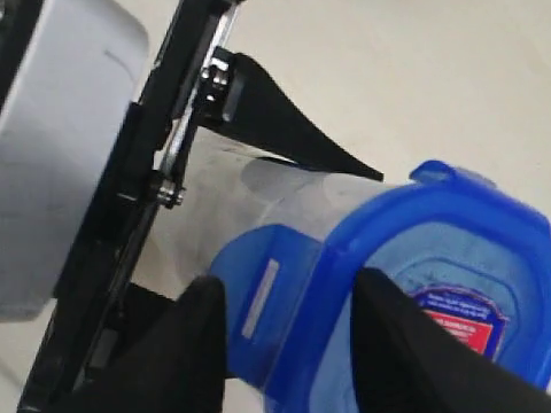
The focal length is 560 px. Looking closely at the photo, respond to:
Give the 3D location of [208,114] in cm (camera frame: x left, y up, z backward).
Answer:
(1.8, 2.5, -15.4)

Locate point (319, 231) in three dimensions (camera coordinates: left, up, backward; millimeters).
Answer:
(-9, -5, -122)

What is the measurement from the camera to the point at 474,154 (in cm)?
33.2

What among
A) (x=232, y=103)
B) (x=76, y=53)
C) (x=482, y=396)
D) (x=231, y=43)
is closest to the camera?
(x=482, y=396)

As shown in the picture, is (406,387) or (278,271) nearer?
(406,387)

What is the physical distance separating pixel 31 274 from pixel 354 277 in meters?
0.069

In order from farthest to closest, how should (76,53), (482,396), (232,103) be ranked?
1. (232,103)
2. (76,53)
3. (482,396)

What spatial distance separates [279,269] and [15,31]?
7.2 cm

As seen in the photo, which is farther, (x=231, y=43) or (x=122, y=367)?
(x=231, y=43)

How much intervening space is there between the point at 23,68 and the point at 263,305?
0.070m

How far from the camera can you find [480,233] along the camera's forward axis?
0.127m

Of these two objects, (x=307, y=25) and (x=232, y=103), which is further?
(x=307, y=25)

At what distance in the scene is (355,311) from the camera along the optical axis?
0.361ft

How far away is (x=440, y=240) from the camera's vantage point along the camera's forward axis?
0.407 ft

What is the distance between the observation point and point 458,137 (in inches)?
13.03

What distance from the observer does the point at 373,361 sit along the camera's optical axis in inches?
3.88

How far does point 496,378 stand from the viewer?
76 mm

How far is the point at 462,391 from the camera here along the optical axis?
0.071 metres

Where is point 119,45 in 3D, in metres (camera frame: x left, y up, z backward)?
(0.034, 0.035, -0.121)

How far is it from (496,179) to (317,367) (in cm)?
24.9

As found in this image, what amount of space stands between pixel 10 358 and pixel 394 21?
10.98 inches

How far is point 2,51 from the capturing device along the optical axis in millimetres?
104

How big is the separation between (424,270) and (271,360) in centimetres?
3.8
